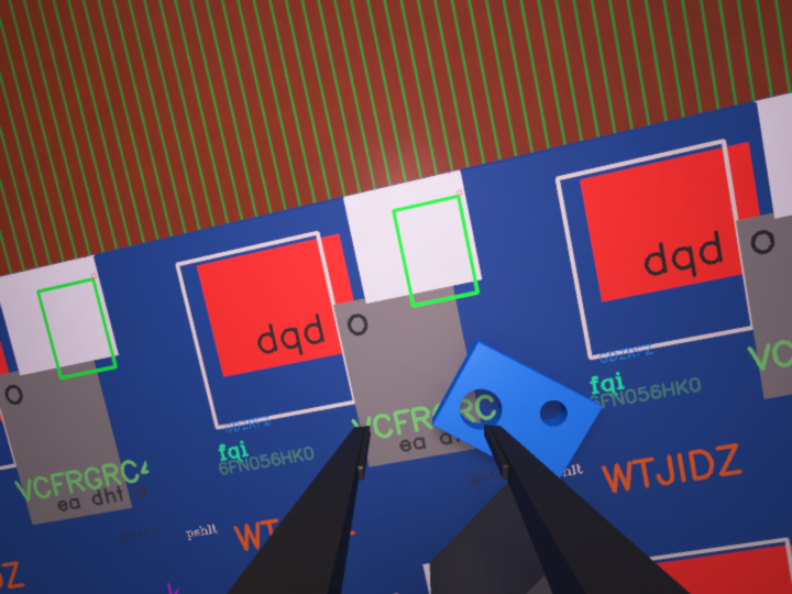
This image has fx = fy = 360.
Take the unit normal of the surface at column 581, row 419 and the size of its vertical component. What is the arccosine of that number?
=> 0 deg
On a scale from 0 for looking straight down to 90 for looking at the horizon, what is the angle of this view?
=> 5 deg
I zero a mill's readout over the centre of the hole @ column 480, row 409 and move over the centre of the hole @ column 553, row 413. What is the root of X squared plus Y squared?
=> 0.04 metres
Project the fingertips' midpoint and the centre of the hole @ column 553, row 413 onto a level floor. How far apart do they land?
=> 0.08 metres
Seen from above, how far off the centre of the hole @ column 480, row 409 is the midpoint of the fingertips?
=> 0.04 metres
